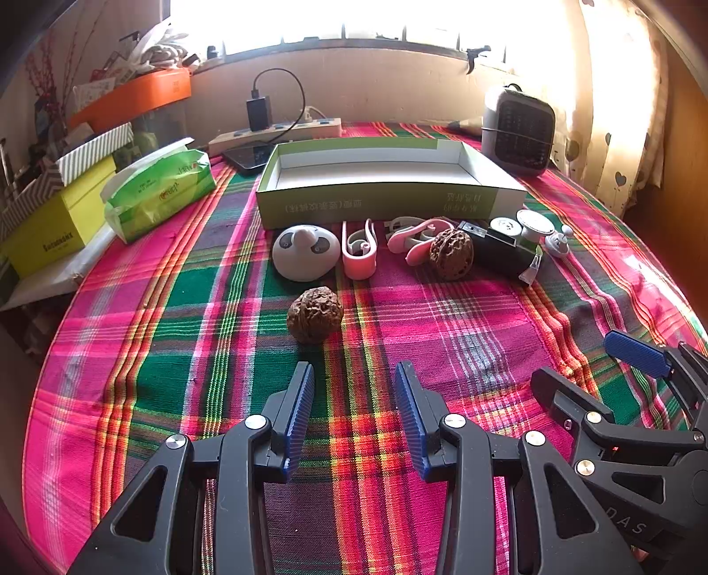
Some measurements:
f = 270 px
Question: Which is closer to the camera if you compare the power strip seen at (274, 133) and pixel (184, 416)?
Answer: The closer one is pixel (184, 416).

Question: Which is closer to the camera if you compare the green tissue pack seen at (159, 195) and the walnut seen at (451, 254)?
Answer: The closer one is the walnut.

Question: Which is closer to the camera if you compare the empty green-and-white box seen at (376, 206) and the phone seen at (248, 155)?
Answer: The closer one is the empty green-and-white box.

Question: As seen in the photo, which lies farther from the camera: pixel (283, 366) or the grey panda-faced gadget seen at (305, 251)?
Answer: It's the grey panda-faced gadget seen at (305, 251).

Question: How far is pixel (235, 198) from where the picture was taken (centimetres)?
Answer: Around 26.1 cm.

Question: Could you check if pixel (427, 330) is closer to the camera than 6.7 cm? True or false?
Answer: false

